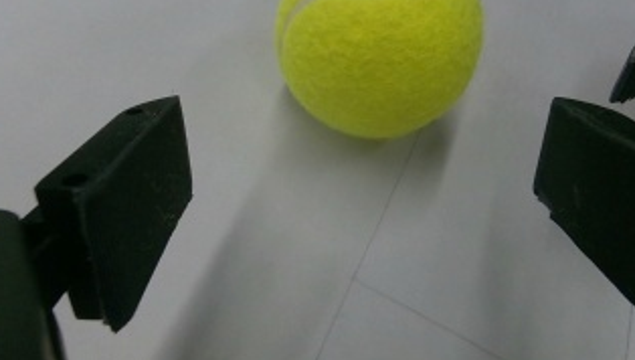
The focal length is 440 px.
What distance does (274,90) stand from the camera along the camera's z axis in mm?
169

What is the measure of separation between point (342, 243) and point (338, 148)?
0.119 ft

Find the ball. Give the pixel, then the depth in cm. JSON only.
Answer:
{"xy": [383, 29], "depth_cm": 11.3}

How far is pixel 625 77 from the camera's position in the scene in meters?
0.128

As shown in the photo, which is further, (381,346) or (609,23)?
(609,23)

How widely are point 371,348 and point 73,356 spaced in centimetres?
8.2

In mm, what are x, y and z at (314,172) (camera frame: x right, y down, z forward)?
(-1, -3, 156)

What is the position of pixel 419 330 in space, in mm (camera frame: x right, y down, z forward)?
(32, 47, 137)

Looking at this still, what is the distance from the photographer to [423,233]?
0.500ft

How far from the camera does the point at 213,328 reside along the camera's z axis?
12.9 centimetres

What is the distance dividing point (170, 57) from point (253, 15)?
4.1cm

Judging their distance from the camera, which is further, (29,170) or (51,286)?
(29,170)

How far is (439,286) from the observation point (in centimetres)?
14.5

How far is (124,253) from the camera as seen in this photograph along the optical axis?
79mm

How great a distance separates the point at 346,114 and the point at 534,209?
0.086m

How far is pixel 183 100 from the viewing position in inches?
6.32

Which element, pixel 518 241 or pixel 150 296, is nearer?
pixel 150 296

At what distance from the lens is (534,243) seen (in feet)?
0.517
